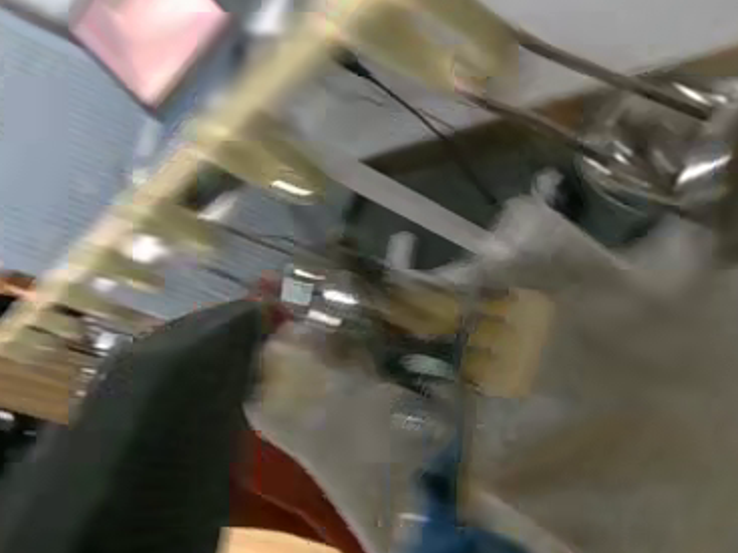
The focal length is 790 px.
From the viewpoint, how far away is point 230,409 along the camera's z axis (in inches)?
3.79

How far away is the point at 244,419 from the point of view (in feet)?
0.333

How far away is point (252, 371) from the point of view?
106 millimetres

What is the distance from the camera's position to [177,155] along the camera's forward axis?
0.209 m
